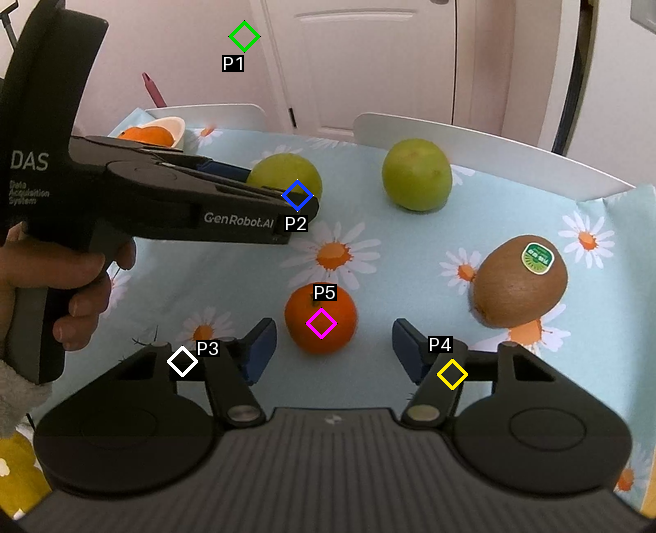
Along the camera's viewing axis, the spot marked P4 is 7.2cm out.
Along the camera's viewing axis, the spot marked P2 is 17.8cm out.
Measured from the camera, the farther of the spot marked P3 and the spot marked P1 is the spot marked P1.
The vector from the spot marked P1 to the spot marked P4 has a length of 138.6cm.
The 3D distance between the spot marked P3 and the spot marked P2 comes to 12.0cm.
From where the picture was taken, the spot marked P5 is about 15.0cm away.
